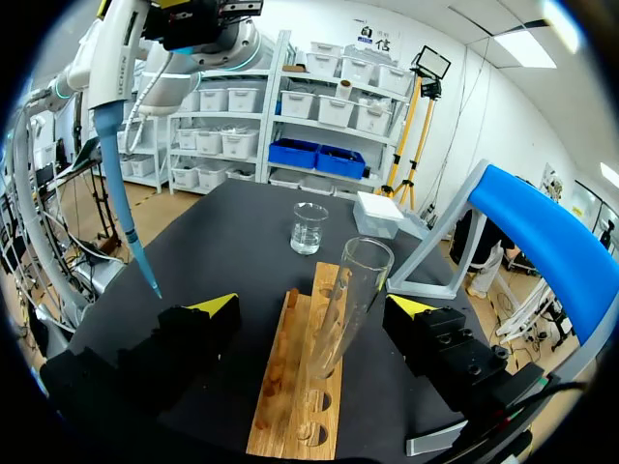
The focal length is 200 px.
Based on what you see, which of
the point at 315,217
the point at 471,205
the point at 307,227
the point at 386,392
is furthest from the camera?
the point at 315,217

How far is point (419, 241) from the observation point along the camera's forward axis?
0.510 m

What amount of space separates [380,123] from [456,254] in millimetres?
1237

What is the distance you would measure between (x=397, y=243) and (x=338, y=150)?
1.841m

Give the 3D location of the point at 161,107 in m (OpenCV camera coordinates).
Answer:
(-0.263, -0.204, 0.232)

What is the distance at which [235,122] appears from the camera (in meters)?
1.990

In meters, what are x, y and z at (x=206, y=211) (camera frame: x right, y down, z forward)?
(-0.270, -0.038, 0.464)

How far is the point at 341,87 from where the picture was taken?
126.4 cm

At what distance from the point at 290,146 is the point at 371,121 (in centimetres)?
92.5

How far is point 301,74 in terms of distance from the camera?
134.7 cm

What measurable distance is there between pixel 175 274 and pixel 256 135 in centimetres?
174.0

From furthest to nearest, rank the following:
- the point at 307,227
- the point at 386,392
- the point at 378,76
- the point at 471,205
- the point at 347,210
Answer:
the point at 378,76 → the point at 347,210 → the point at 307,227 → the point at 471,205 → the point at 386,392

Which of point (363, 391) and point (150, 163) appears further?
point (150, 163)

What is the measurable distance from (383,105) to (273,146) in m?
0.972

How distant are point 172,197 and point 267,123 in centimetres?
141.8

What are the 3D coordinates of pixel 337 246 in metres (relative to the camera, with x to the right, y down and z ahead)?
(0.050, 0.043, 0.439)

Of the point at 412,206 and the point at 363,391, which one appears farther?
the point at 412,206

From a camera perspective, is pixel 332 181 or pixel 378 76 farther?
pixel 332 181

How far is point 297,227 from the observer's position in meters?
0.370

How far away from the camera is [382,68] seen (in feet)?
4.087

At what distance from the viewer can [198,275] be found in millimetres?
292

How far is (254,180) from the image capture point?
194.6cm

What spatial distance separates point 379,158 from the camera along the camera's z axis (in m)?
2.146
